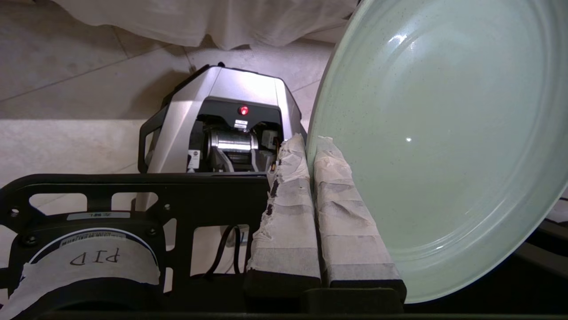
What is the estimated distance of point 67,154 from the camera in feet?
3.102

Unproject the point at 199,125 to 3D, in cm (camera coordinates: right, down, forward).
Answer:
(-26.4, -11.9, 89.9)

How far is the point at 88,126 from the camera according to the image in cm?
95.3

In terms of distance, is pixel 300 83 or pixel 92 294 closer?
pixel 92 294

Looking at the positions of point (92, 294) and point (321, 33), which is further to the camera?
point (321, 33)

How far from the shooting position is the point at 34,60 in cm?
83.2

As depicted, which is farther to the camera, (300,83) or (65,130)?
(300,83)

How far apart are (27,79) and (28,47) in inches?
3.61

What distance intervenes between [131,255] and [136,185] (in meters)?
0.063

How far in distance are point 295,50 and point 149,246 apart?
1.098 meters

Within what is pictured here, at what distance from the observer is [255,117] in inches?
36.77

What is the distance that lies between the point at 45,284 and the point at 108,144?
93.9cm

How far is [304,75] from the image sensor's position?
49.25 inches

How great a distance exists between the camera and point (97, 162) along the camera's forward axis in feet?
3.281

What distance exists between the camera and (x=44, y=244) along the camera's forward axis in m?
0.227

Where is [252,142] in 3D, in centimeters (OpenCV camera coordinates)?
(-10.6, -7.2, 96.8)

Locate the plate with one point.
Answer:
(443, 142)

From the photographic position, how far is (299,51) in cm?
120.3
